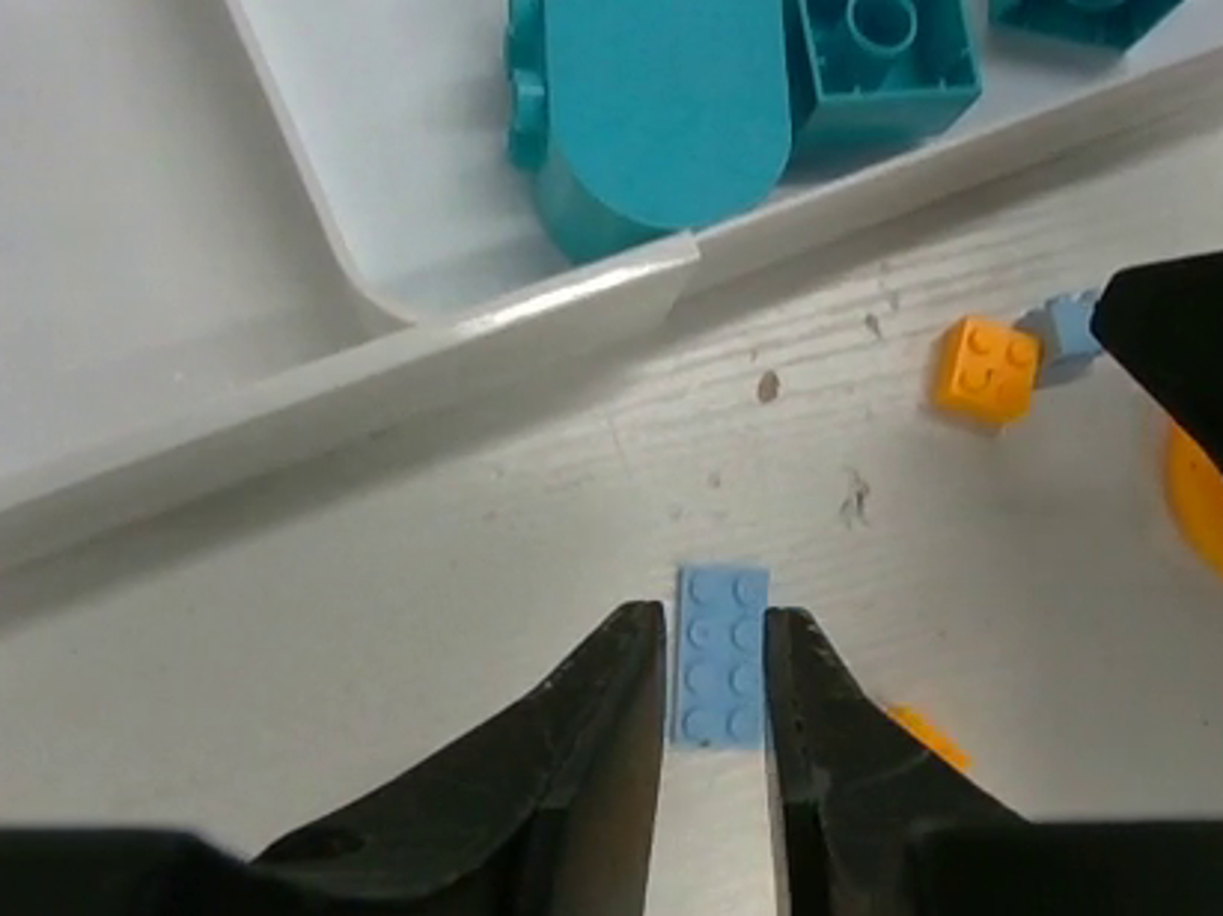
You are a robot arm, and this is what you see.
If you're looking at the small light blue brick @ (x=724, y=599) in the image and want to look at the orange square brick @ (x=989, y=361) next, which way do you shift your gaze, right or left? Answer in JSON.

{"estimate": "right"}

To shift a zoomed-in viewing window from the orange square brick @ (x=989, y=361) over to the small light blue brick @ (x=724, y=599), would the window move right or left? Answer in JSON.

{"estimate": "left"}

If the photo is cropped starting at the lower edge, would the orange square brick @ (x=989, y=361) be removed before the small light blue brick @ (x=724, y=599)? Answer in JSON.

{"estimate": "no"}

